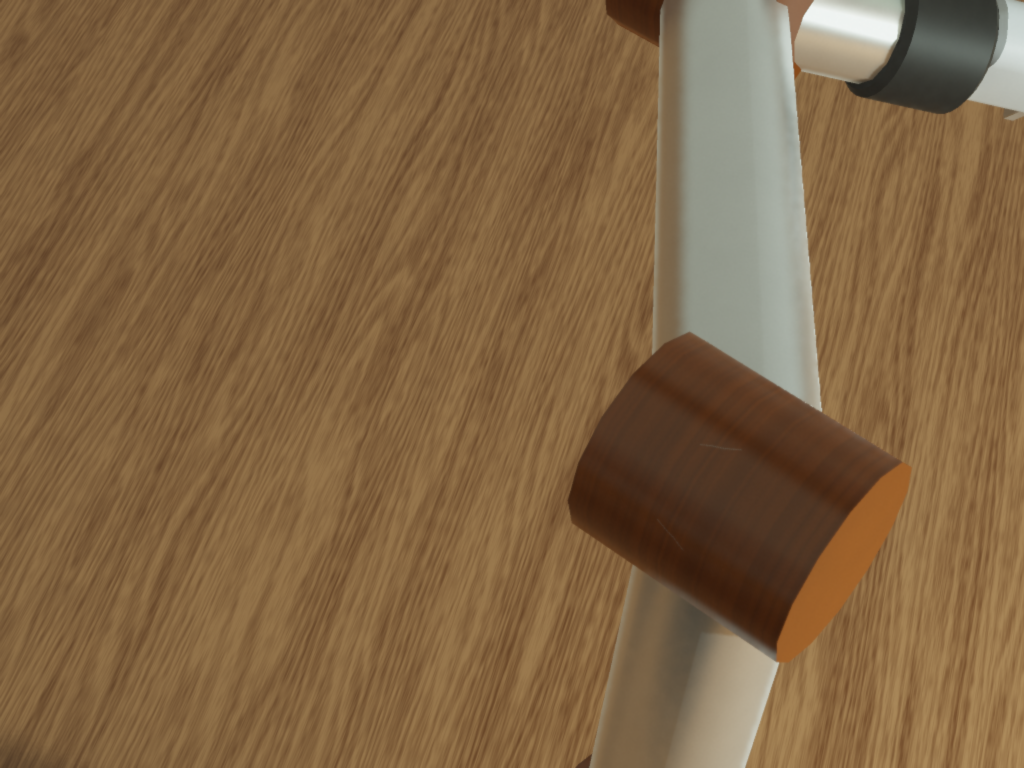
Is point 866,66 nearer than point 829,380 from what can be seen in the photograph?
Yes

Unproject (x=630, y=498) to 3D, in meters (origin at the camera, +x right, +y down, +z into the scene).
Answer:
(0.033, 0.032, 0.526)

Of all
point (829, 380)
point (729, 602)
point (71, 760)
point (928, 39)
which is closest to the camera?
point (729, 602)

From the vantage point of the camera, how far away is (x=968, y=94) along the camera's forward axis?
800mm

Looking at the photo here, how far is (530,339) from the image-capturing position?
112.0 centimetres

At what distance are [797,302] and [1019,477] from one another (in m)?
0.53

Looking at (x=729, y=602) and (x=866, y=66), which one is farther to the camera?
(x=866, y=66)

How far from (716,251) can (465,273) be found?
0.56 metres

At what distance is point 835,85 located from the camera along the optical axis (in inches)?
50.32

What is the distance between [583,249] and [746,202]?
55.5 cm

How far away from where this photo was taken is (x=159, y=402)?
107.7 centimetres

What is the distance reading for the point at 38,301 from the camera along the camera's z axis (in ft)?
3.68

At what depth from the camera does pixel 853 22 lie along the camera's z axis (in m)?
0.77

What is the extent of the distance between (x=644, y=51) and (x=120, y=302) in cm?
40.2

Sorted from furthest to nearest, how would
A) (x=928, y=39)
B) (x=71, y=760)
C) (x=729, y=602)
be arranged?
(x=71, y=760), (x=928, y=39), (x=729, y=602)

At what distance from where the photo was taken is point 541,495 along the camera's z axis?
1047mm

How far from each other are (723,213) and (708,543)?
0.14 meters

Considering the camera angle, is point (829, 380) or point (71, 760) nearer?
point (71, 760)

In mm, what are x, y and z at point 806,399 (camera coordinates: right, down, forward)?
(85, 4, 553)

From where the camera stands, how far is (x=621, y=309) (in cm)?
113.9

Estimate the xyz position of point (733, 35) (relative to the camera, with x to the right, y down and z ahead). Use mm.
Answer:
(81, -128, 700)

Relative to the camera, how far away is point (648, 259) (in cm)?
116.7

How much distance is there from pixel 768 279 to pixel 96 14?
820 millimetres
